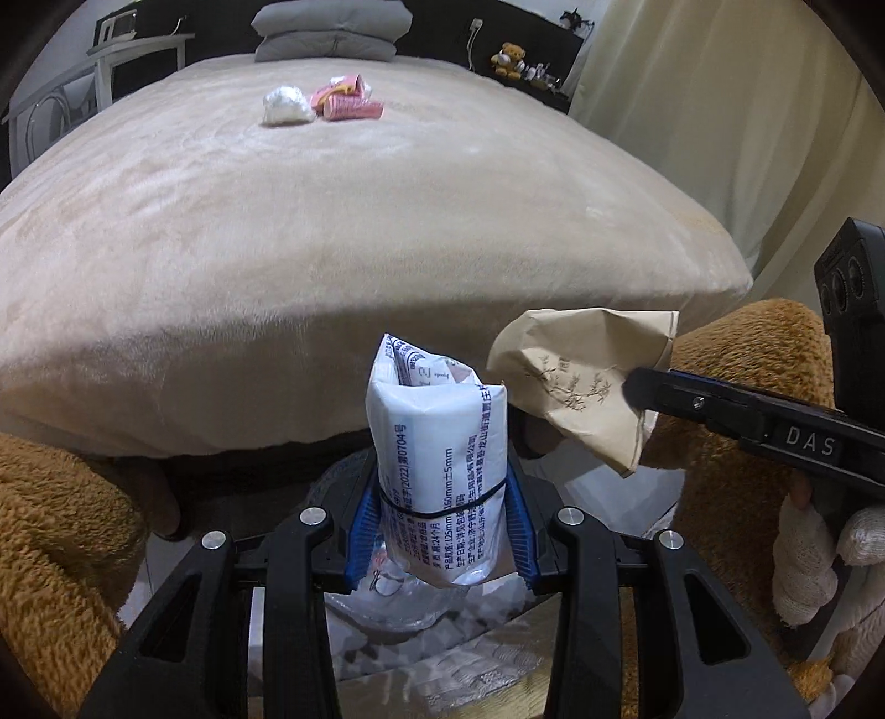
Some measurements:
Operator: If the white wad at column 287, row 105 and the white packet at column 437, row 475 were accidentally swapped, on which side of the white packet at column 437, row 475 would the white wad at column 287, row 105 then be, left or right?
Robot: right
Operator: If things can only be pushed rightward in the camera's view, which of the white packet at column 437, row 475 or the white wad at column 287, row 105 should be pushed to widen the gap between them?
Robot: the white packet
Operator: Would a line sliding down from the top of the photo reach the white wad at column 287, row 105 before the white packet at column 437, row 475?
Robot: yes
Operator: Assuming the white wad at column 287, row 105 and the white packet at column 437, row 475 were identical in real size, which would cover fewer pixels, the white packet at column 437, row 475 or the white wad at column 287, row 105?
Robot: the white wad
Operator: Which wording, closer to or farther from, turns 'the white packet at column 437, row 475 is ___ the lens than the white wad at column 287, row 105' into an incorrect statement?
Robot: farther from
